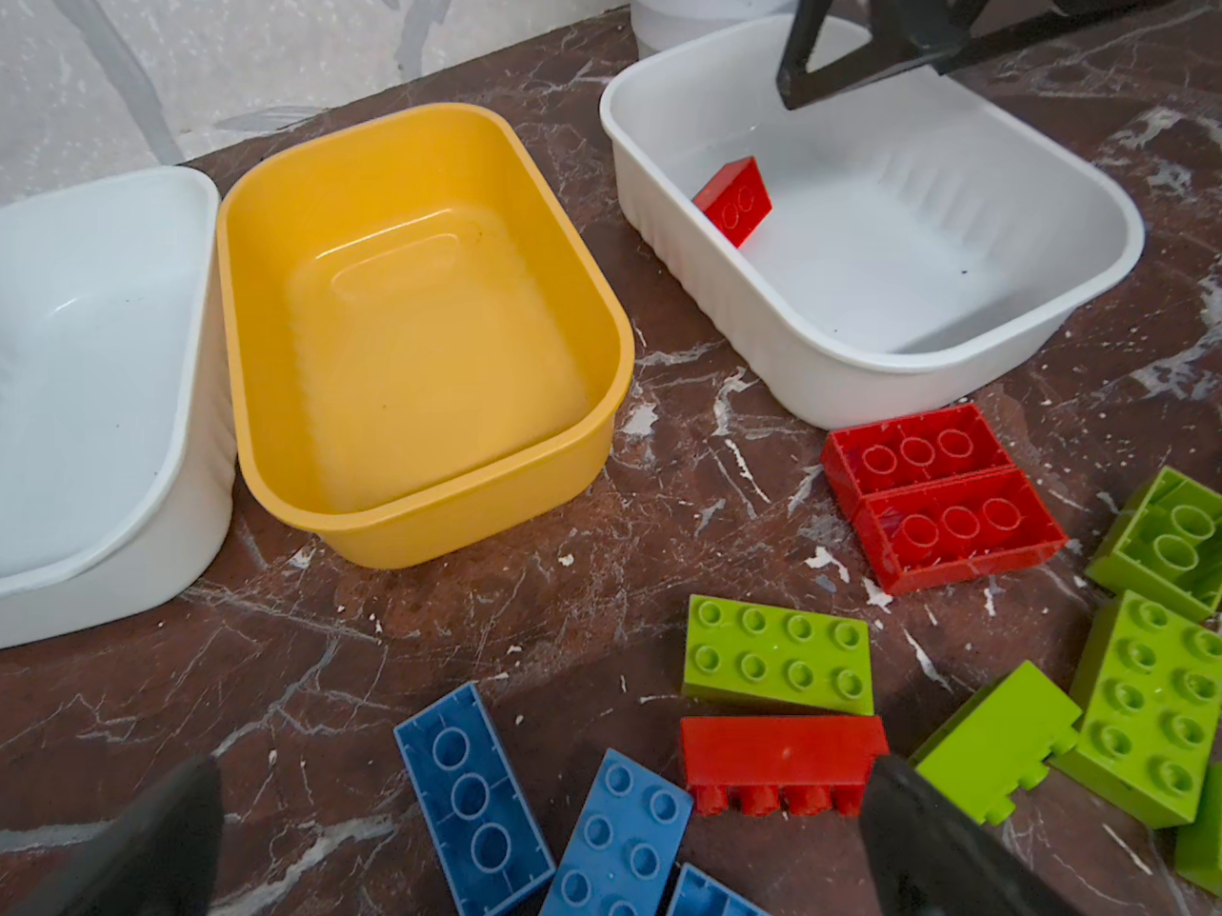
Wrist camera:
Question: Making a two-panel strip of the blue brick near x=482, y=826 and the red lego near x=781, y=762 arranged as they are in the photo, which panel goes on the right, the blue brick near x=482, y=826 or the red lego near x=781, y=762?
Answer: The red lego

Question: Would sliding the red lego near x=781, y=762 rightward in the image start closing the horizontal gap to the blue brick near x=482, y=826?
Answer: No

